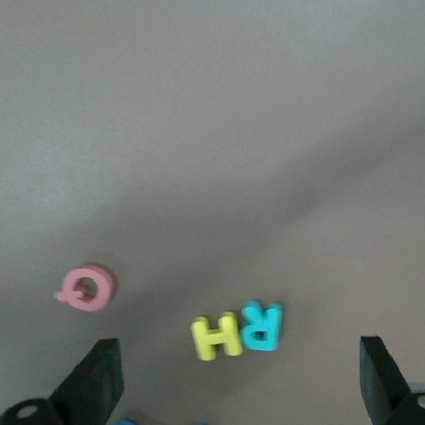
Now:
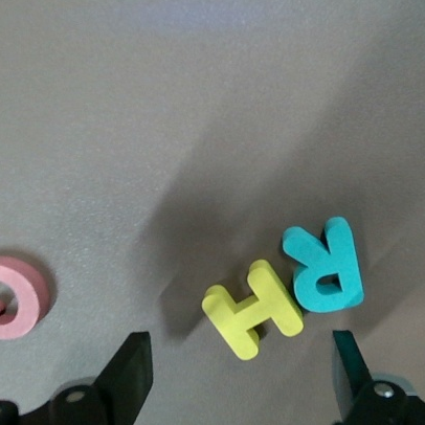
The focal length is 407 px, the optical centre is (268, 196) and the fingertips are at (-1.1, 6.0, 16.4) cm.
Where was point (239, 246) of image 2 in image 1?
[223, 300]
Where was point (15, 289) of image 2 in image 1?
[100, 285]
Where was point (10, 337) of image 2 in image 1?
[87, 310]
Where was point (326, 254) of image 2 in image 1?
[263, 320]
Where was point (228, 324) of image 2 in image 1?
[200, 339]
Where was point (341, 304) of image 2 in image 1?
[264, 347]
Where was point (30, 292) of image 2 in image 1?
[108, 289]
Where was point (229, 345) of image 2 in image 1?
[196, 350]
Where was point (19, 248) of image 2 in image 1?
[109, 256]
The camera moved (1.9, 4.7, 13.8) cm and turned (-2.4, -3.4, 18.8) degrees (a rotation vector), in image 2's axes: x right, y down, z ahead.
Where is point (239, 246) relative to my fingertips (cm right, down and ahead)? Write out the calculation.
Same point in image 1: (223, 300)
Lens distortion: small
With the camera's turn undone = (223, 300) rotated by (2.4, 3.4, -18.8) degrees = (280, 287)
Disparity in x = 280 − 239 = 41 px
Pixels from centre = 280 − 268 = 12 px
Depth = (focal length × move right − pixels from centre × move ahead) ÷ disparity = (407 × 1.9 − 12 × 13.8) ÷ 41 = (773.3 − 165.6) ÷ 41 = 607.7 ÷ 41 = 14.8 cm
Right of the camera = (x − centre x) × depth ÷ focal length = (239 − 268) × 14.8 ÷ 407 = -1.1 cm
Down from the camera = (y − centre y) × depth ÷ focal length = (246 − 196) × 14.8 ÷ 407 = 1.8 cm
From the fingertips = (right, down, depth) − fingertips = (-1.1, 1.8, 14.8) − (-1.1, 6.0, 16.4) = (0.0, -4.2, -1.6) cm
Between the fingers? no
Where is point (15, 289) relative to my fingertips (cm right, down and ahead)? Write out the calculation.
Same point in image 1: (100, 285)
Lens distortion: small
With the camera's turn undone = (100, 285) rotated by (2.4, 3.4, -18.8) degrees = (162, 310)
Disparity in x = 162 − 15 = 147 px
Pixels from centre = 162 − 268 = -106 px
Depth = (focal length × move right − pixels from centre × move ahead) ÷ disparity = (407 × 1.9 − (-106) × 13.8) ÷ 147 = (773.3 − (-1462.8)) ÷ 147 = 2236.1 ÷ 147 = 15.2 cm
Right of the camera ≈ -9.6 cm
Down from the camera ≈ 3.5 cm
From the fingertips = (right, down, depth) − fingertips = (-9.6, 3.5, 15.2) − (-1.1, 6.0, 16.4) = (-8.5, -2.5, -1.2) cm
Between the fingers? no
